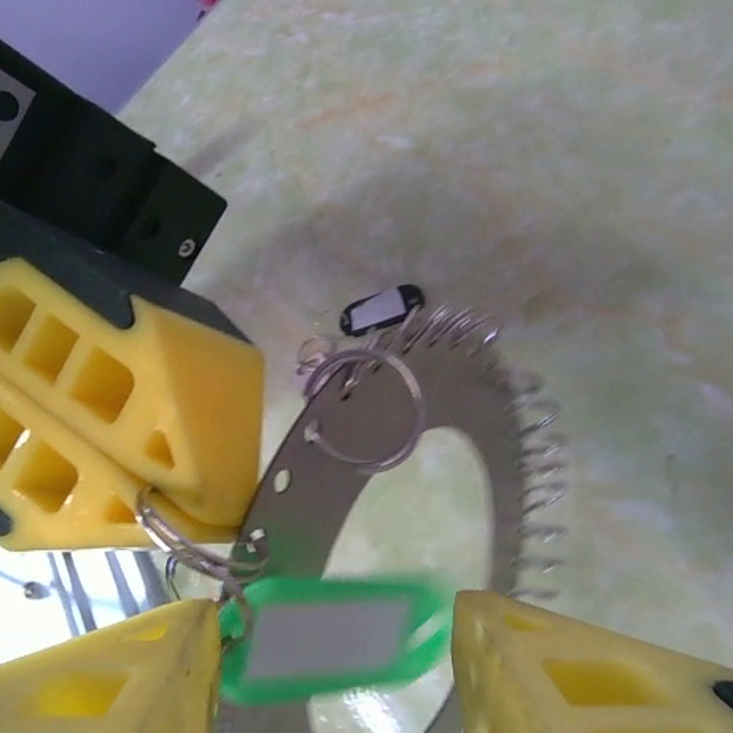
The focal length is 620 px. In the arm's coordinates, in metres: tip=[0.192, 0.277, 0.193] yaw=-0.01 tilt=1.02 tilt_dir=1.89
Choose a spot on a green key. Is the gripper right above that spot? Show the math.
Green key: at (325, 636)
Where the gripper would land: (400, 640)
Error right in the image ≈ -0.009 m
Error up in the image ≈ 0.001 m
Image right, in the arm's axes = (cos(yaw), sin(yaw)) = (cos(-0.01), sin(-0.01)) = (1.000, -0.010)
Image up, in the arm's axes = (-sin(yaw), cos(yaw)) = (0.010, 1.000)
Move = error right × image right + error up × image up = -0.009 × (1.000, -0.010) + 0.001 × (0.010, 1.000) = (-0.009, 0.001) m
Goal = tip + move = (0.192, 0.277) + (-0.009, 0.001) = (0.183, 0.278) m
Length of the move = √((-0.009)² + 0.001²) = 0.009 m
Lined up (within 0.02 m)? 0.009 < 0.02, so yes
